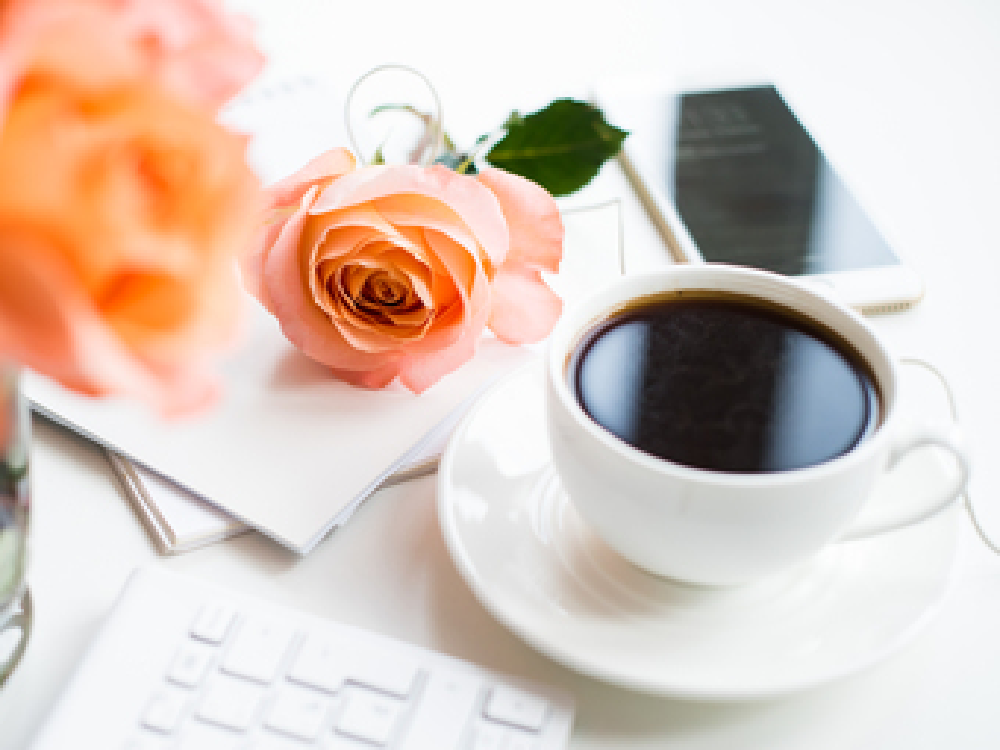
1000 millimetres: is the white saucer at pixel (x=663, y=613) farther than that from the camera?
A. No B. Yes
A
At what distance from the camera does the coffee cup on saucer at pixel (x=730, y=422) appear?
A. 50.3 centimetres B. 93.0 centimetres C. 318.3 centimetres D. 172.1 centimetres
A
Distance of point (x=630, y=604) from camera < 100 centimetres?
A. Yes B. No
A
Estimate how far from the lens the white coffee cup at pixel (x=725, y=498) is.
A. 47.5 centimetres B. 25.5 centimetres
A
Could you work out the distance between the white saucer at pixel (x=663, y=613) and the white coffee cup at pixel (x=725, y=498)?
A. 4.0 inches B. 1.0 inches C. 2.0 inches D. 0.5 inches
C
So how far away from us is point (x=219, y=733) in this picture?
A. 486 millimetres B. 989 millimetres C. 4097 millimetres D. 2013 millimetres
A
